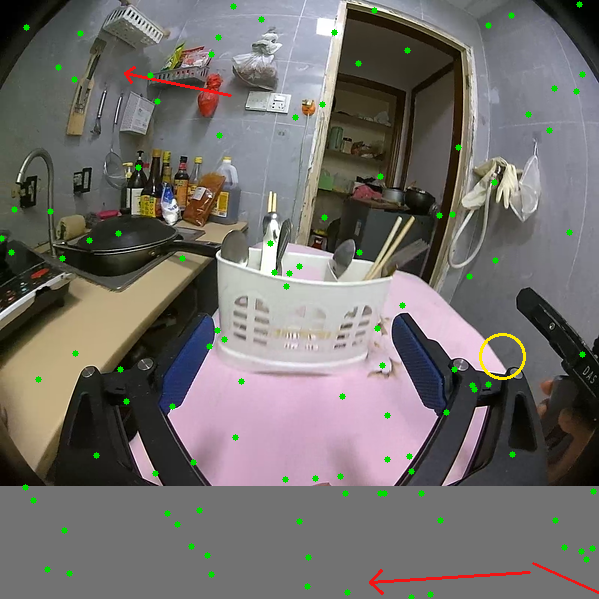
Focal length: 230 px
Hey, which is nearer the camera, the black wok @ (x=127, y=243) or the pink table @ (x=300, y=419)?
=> The pink table, by the look of it.
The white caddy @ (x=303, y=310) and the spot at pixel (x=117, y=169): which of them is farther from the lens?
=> The spot at pixel (x=117, y=169) lies farther out.
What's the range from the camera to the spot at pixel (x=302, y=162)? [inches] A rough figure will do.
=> 34in or so.
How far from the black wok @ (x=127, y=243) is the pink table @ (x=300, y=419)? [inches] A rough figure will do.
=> It comes to 19in.
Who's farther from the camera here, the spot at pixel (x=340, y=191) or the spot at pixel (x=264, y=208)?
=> It would be the spot at pixel (x=340, y=191).
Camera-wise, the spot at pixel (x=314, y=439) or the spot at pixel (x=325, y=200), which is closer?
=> It's the spot at pixel (x=314, y=439).
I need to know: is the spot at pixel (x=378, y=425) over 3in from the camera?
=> Yes.
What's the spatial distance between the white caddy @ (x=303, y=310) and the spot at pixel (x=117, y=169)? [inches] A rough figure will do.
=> Estimated: 35in.
